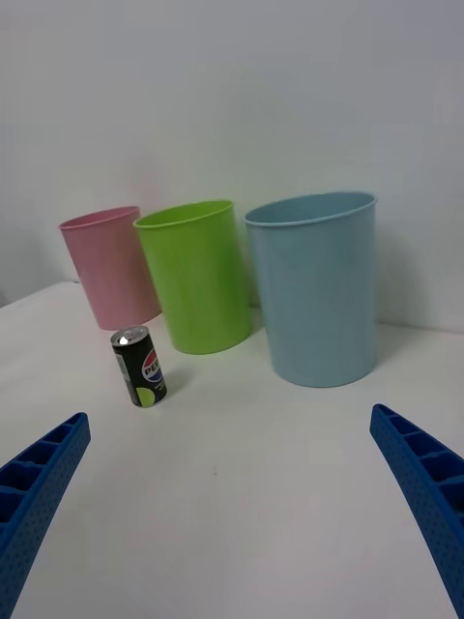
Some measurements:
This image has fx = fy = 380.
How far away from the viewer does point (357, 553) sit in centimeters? Around 30.0 centimeters
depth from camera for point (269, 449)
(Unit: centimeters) Around 41.8 centimeters
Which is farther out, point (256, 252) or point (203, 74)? Point (203, 74)
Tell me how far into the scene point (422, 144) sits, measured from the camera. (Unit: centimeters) Around 47.3 centimeters
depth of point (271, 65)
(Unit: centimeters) Around 53.4 centimeters
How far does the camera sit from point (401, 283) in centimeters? Around 57.1 centimeters
